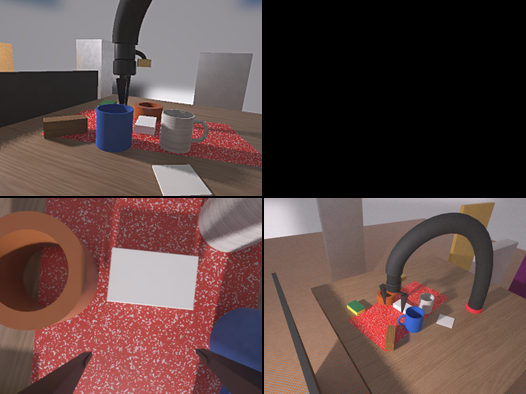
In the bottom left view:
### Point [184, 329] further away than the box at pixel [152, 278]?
Yes.

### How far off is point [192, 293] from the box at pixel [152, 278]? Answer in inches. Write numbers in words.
Two inches.

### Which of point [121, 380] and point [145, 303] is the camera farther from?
Point [121, 380].

